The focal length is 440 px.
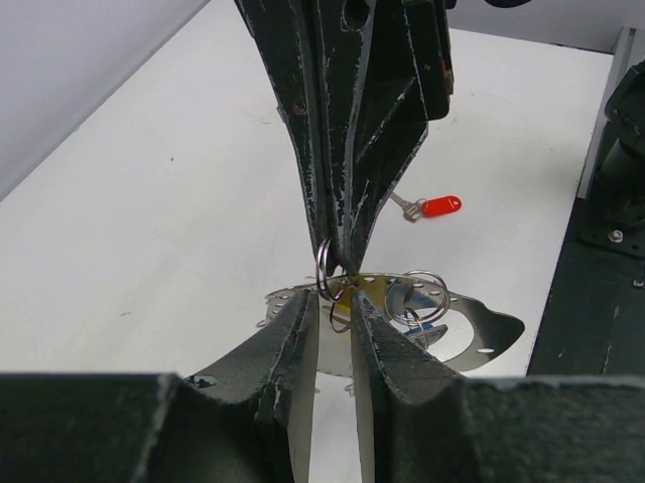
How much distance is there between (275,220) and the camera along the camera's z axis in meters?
0.528

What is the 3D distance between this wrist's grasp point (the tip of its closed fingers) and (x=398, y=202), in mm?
382

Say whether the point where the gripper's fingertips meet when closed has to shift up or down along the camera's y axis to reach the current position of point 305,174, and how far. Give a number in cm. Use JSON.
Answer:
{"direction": "up", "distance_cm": 4.2}

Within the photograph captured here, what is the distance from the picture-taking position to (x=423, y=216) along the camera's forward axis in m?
0.501

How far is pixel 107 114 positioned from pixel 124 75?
10.2 cm

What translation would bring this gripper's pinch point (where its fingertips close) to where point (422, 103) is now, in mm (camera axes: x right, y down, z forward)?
(35, -74, 20)

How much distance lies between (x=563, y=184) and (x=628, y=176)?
0.222ft

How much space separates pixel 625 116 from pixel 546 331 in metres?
0.218

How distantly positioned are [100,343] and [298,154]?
0.428 metres

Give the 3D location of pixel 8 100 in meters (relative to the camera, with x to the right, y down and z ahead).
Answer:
(-0.428, -0.193, 0.608)

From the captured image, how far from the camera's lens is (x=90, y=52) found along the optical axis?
686mm

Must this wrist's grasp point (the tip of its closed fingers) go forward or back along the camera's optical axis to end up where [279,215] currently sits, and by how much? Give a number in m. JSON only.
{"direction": "forward", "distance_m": 0.382}

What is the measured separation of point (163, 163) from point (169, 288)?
0.654 ft

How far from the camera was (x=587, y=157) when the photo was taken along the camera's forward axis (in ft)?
1.697

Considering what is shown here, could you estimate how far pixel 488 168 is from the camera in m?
0.527

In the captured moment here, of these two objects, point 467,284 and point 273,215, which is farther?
point 273,215

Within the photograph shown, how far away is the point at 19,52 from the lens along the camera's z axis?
0.600m

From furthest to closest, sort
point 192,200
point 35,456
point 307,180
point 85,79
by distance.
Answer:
point 85,79 → point 192,200 → point 307,180 → point 35,456

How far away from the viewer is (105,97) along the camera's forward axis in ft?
2.381

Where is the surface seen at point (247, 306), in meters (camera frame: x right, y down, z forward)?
(-0.080, 0.070, 0.472)

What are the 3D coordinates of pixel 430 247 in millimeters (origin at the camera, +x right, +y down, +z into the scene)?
(120, 6, 479)

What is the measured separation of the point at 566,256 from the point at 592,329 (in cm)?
8.2

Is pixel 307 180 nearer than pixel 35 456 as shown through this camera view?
No

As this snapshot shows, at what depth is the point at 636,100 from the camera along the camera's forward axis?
0.388 metres

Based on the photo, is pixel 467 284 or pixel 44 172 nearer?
pixel 467 284

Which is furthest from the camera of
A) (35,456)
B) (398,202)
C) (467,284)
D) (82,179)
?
(82,179)

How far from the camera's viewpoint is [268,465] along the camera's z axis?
62 millimetres
